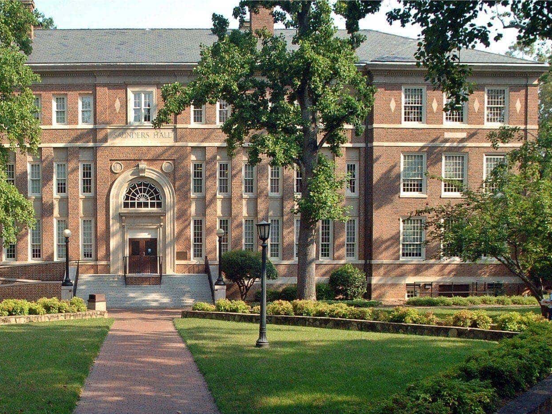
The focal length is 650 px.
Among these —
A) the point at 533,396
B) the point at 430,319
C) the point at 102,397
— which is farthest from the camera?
the point at 430,319

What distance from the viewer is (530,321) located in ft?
51.4

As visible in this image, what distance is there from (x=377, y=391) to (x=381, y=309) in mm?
9297

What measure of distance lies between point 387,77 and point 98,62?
46.1ft

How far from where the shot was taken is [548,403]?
321 inches

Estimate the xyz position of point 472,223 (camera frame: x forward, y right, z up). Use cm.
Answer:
(2056, 627, -51)

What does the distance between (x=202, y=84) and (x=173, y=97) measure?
114 centimetres

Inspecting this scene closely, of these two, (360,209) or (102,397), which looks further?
(360,209)

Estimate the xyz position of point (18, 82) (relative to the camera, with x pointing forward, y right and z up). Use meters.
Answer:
(23.13, -9.09, 4.40)

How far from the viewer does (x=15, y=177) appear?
107 ft

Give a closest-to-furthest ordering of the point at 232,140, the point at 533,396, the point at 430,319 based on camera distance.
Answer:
the point at 533,396, the point at 430,319, the point at 232,140

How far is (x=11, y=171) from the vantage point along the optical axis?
1295 inches

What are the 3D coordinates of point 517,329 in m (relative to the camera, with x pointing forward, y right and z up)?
(15.62, 5.88, -2.98)

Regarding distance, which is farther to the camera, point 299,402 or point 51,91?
point 51,91

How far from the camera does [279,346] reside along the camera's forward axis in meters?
14.3

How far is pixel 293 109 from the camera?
22.4 meters

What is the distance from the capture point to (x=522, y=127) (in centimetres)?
3164

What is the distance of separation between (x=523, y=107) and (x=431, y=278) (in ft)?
31.4

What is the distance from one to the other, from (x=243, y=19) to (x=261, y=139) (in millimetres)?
4923

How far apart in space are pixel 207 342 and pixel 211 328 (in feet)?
10.3

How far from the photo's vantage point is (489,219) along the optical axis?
2014 centimetres

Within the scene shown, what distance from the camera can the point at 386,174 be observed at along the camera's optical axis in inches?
1234

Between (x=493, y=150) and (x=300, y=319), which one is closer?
(x=300, y=319)
